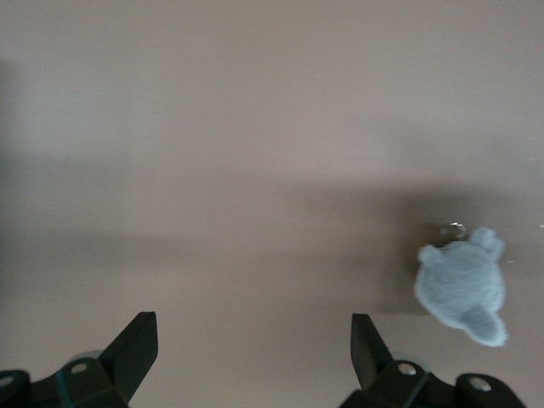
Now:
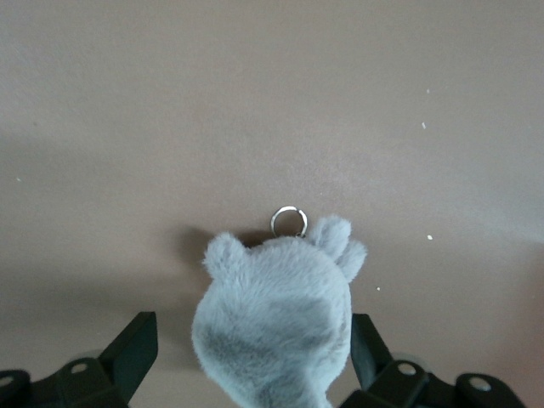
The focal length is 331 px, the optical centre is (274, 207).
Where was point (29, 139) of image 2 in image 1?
[333, 214]
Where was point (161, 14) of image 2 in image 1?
[381, 144]
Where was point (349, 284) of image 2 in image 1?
[491, 261]
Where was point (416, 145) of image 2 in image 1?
[527, 173]
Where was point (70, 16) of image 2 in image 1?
[344, 157]
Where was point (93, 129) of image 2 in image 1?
[358, 204]
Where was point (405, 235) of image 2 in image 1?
[526, 228]
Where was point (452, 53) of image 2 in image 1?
out of view
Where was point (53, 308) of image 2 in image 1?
[348, 287]
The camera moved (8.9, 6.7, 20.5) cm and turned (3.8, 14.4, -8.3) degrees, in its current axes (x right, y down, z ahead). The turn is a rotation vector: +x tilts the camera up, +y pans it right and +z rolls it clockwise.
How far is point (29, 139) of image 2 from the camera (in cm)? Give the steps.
In image 1: (333, 214)
Lens distortion: small
With the camera's turn undone = (333, 214) rotated by (-3.8, -14.4, 8.3) degrees = (246, 238)
Parallax in x = 246 - 29 = 217 px
Pixels from centre = 246 - 274 = -28 px
Depth = (focal length * move right - pixels from centre * move ahead) / parallax = (331 * 8.9 - (-28) * 20.5) / 217 = (2945.9 - (-574)) / 217 = 3519.9 / 217 = 16.2 cm
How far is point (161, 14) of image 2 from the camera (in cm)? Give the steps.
In image 1: (381, 144)
Lens distortion: small
With the camera's turn undone = (381, 144) rotated by (-3.8, -14.4, 8.3) degrees = (300, 178)
Parallax in y = 178 - 14 = 164 px
Pixels from centre = 178 - 207 = -29 px
Depth = (focal length * move down - pixels from centre * move ahead) / parallax = (331 * 6.7 - (-29) * 20.5) / 164 = (2217.7 - (-594.5)) / 164 = 2812.2 / 164 = 17.1 cm
